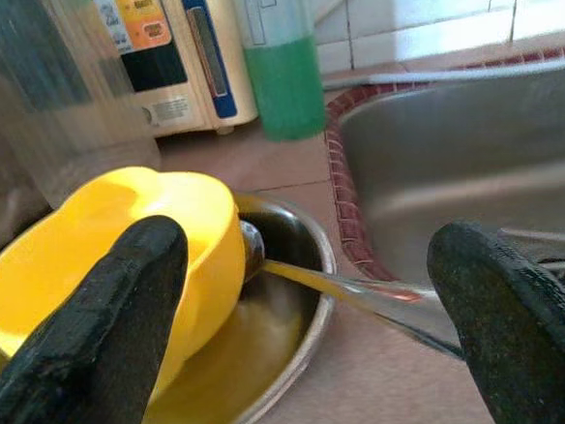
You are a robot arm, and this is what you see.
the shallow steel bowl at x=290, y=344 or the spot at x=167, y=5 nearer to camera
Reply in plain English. The shallow steel bowl at x=290, y=344 is nearer the lens.
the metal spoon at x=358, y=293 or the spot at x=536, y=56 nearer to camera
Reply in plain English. The metal spoon at x=358, y=293 is nearer the lens.
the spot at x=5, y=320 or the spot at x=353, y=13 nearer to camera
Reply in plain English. The spot at x=5, y=320 is nearer the lens.
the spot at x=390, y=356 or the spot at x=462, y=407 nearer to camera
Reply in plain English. The spot at x=462, y=407 is nearer the lens.
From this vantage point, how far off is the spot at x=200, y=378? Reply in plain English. About 15 centimetres from the camera.
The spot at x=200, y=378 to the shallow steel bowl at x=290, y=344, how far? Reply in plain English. approx 4 centimetres
